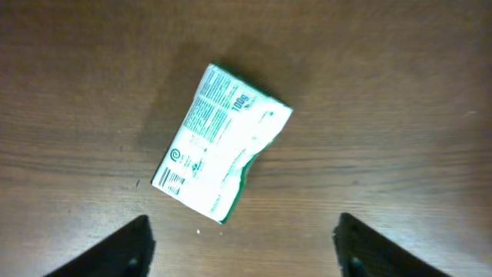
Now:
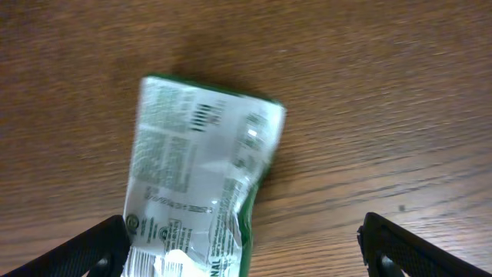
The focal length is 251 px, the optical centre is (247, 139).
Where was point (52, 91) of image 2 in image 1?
[126, 56]
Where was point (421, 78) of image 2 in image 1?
[388, 96]
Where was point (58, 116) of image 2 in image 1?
[128, 75]
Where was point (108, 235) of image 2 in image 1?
on the gripper
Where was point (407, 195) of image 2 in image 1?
[360, 174]
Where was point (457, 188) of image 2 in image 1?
[394, 175]
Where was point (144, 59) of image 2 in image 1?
[198, 46]
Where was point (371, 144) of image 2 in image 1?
[344, 135]
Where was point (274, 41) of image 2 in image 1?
[293, 51]
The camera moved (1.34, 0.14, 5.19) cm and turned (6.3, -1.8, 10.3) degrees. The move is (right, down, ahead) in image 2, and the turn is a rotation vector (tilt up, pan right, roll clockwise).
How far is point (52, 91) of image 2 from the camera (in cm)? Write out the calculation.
Same point in image 1: (126, 56)
Lens distortion: small
With the camera's turn undone = (126, 56) rotated by (-6.3, 1.8, -10.3) degrees = (128, 108)
Shift in x = 128 − 52 = 76 px
Pixels from centre = 128 − 247 = -119 px
Depth = (focal length × move right − pixels from centre × move ahead) ÷ shift = (251 × 1.34 − (-119) × 5.19) ÷ 76 = (336.34 − (-617.61)) ÷ 76 = 953.95 ÷ 76 = 12.6 cm
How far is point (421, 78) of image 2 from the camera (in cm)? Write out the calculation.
Same point in image 1: (388, 96)
Lens distortion: small
With the camera's turn undone = (388, 96) rotated by (-6.3, 1.8, -10.3) degrees = (388, 98)
Shift in x = 388 − 421 = -33 px
Pixels from centre = 388 − 247 = 141 px
Depth = (focal length × move right − pixels from centre × move ahead) ÷ shift = (251 × 1.34 − 141 × 5.19) ÷ (-33) = (336.34 − 731.79) ÷ (-33) = -395.45 ÷ (-33) = 12.0 cm
